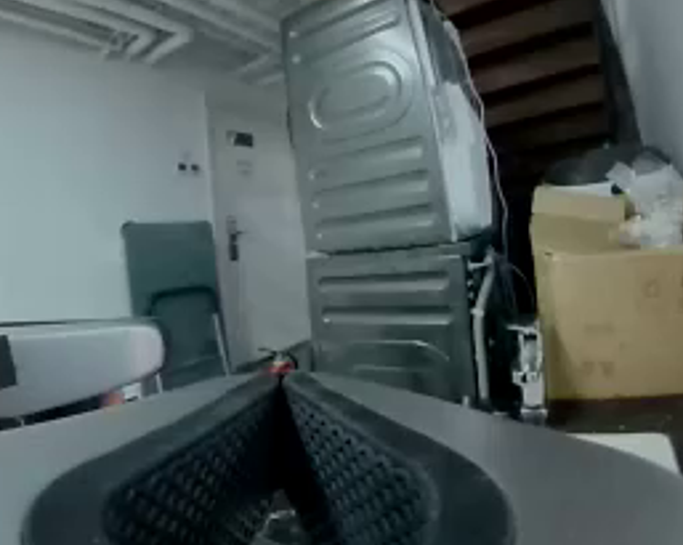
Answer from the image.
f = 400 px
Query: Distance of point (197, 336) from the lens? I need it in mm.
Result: Close to 2345 mm.
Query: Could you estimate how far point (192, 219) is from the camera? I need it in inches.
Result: Its depth is about 101.2 in.
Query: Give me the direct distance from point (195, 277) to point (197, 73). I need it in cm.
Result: The distance is about 151.6 cm.
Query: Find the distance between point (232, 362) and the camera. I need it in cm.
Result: That's 270.9 cm.
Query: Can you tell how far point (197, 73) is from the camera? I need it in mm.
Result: Around 2566 mm.
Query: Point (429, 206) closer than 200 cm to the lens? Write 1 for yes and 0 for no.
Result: 1
